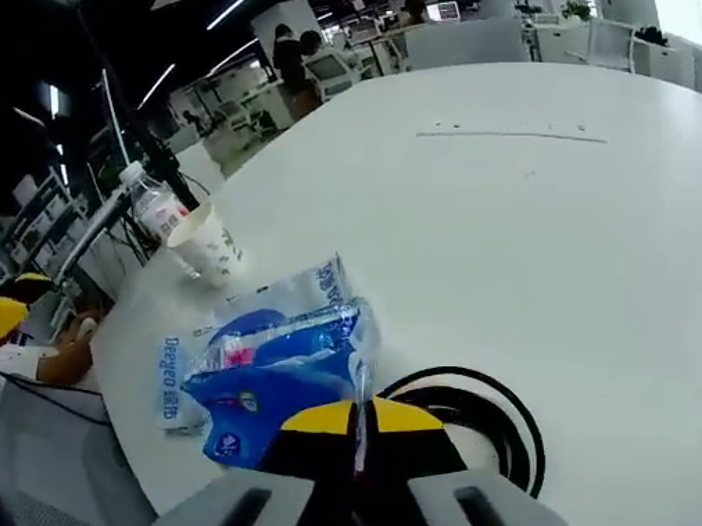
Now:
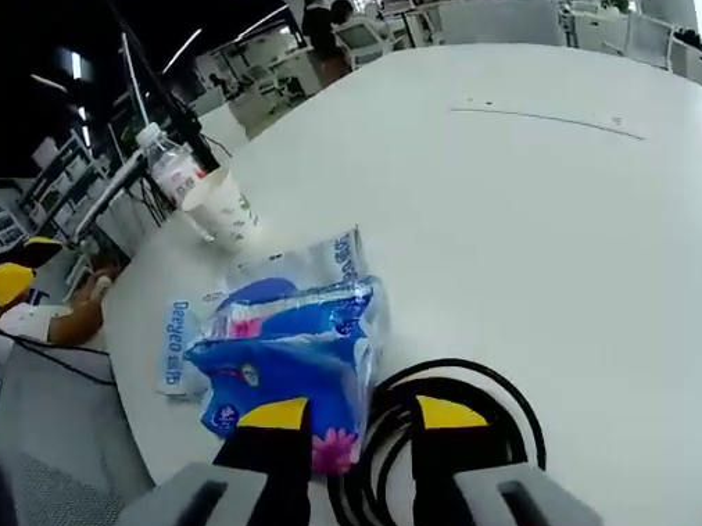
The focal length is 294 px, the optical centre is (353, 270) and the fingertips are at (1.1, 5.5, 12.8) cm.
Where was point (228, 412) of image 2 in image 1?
[230, 441]
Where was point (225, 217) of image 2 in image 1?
[211, 252]
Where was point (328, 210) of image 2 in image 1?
[309, 241]
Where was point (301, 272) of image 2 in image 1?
[288, 301]
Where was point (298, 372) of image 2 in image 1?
[297, 392]
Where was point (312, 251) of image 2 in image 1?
[297, 281]
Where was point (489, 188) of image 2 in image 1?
[462, 206]
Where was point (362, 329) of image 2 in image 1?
[353, 346]
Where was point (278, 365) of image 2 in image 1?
[276, 388]
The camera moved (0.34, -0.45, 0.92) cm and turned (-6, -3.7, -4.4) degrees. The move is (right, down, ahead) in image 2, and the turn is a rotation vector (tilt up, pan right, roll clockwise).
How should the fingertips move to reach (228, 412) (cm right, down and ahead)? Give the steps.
Same point in image 1: (230, 441)
Lens distortion: too large to triangulate
Depth by eye ~ 16.3 cm
Right of the camera ~ -8.2 cm
Down from the camera ~ 9.3 cm
From the fingertips = (right, down, depth) - fingertips = (-8.2, 9.3, 16.3) - (1.1, 5.5, 12.8) = (-9.3, 3.8, 3.5) cm
Would the fingertips close on that exact spot? no
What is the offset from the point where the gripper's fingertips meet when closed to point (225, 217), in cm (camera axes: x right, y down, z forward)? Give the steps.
Same point in image 1: (211, 252)
Lens distortion: too large to triangulate
Depth by eye ~ 27.1 cm
Right of the camera ~ -12.8 cm
Down from the camera ~ -5.3 cm
From the fingertips = (right, down, depth) - fingertips = (-12.8, -5.3, 27.1) - (1.1, 5.5, 12.8) = (-13.9, -10.8, 14.3) cm
Would the fingertips close on that exact spot? no
